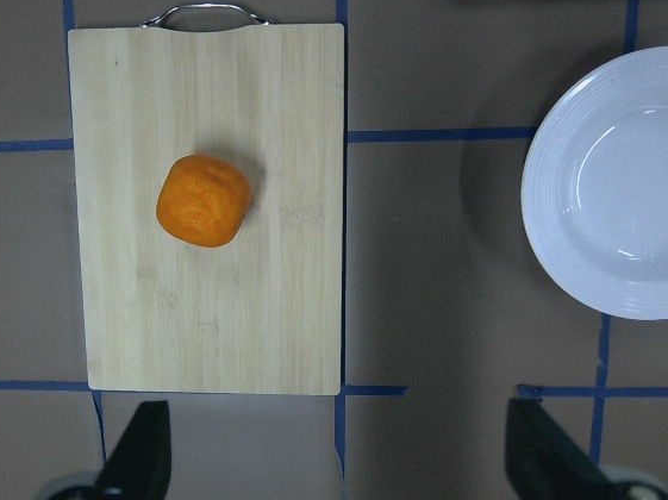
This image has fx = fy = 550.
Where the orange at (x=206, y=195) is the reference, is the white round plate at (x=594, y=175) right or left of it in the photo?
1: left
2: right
2
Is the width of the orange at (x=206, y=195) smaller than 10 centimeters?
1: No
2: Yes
2
